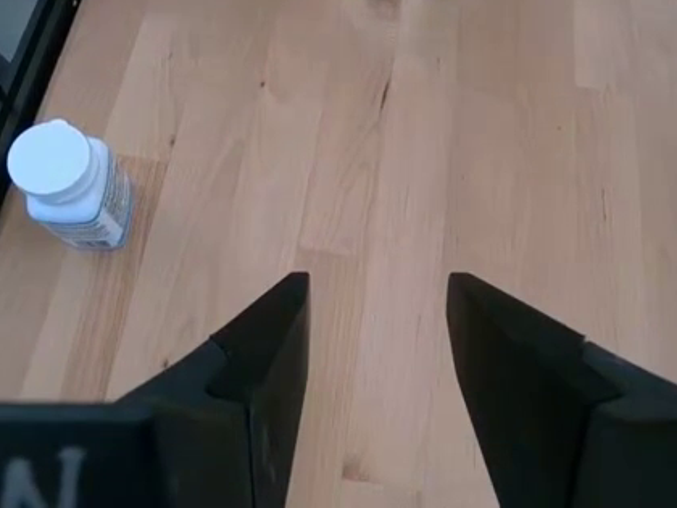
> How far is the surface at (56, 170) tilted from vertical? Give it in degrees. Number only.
88
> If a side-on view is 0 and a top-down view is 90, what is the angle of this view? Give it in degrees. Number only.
73
